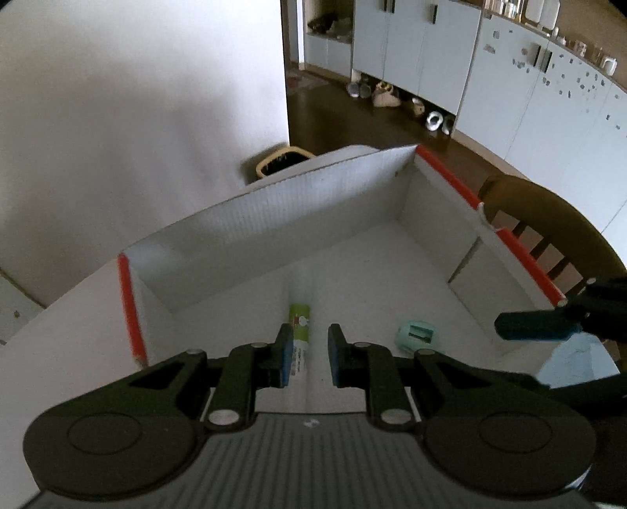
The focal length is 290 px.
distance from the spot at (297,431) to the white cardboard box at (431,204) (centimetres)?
25.2
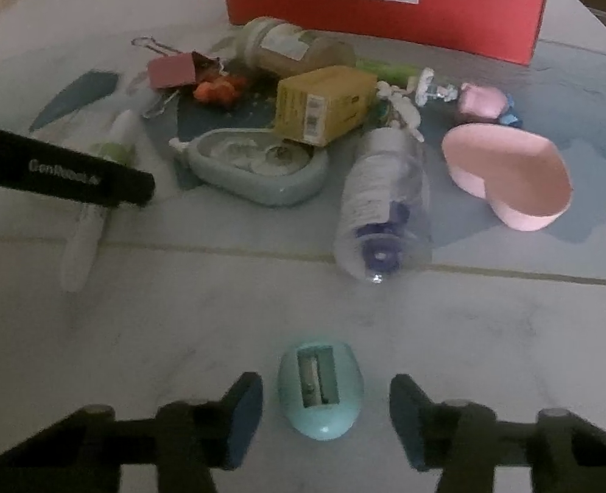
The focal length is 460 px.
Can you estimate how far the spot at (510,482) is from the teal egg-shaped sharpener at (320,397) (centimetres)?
7.7
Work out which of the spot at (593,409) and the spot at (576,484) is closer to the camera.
spot at (576,484)
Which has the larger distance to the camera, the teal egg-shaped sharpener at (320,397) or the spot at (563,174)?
spot at (563,174)
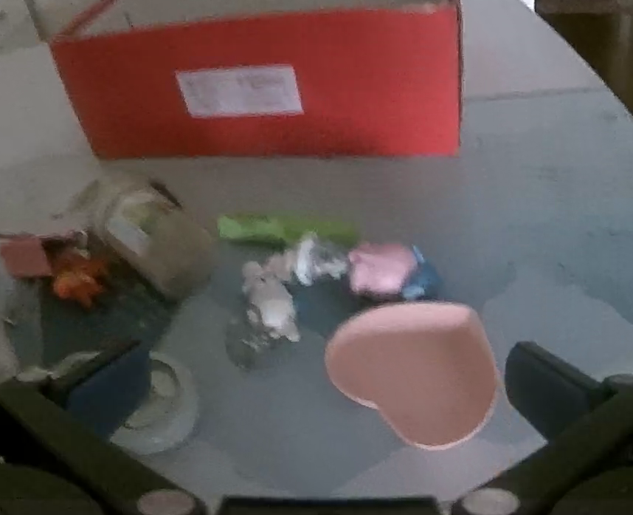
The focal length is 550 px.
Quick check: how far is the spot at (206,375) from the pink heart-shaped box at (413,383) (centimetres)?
9.7
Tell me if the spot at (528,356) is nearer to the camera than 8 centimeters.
nope
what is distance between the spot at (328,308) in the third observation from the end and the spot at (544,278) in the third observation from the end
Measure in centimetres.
18.9
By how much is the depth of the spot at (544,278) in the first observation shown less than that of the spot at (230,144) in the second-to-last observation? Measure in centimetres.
7.8
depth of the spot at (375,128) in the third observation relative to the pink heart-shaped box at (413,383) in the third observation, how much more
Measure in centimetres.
11.6
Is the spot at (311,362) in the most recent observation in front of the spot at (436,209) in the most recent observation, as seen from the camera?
yep
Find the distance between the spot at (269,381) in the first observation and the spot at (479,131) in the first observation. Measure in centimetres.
195.1
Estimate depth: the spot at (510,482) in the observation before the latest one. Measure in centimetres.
13.3
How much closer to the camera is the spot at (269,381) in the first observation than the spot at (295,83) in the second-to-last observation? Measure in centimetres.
12.6
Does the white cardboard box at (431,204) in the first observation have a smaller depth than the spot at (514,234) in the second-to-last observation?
nope
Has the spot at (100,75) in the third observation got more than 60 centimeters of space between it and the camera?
nope
